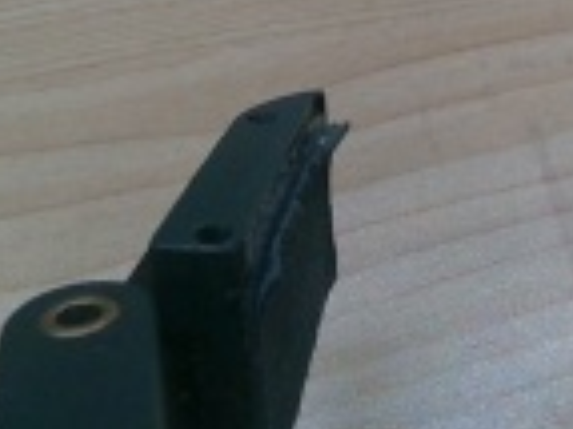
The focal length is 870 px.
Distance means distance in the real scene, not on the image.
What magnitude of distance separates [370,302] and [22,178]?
0.068m

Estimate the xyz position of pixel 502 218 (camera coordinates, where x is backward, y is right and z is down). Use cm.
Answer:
(-14.9, 3.8, 0.1)

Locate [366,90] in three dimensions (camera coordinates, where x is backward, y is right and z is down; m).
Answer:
(-0.164, 0.015, -0.024)

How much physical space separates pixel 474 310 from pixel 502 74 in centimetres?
4.8

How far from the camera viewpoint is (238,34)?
174 mm

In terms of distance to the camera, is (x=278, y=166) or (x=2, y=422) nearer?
(x=2, y=422)

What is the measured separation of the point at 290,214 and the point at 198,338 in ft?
0.051

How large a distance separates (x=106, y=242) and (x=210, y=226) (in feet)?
0.281

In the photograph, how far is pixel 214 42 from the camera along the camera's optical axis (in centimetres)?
17.4

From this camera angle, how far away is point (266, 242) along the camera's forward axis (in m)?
0.079

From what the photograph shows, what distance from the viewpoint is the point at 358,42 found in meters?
0.169

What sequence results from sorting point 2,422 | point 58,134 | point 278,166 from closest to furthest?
point 2,422 → point 278,166 → point 58,134

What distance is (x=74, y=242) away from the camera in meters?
0.160

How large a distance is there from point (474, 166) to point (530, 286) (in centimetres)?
2.5

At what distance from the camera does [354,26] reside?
0.171m

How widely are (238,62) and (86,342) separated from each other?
0.109 meters

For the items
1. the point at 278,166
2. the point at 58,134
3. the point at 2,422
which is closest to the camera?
the point at 2,422

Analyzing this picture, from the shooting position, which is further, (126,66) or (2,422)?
(126,66)

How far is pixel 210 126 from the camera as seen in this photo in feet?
0.545

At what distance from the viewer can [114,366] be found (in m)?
0.067

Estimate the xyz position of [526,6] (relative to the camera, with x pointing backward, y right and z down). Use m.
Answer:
(-0.167, 0.048, -0.042)

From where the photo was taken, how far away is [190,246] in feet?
0.242
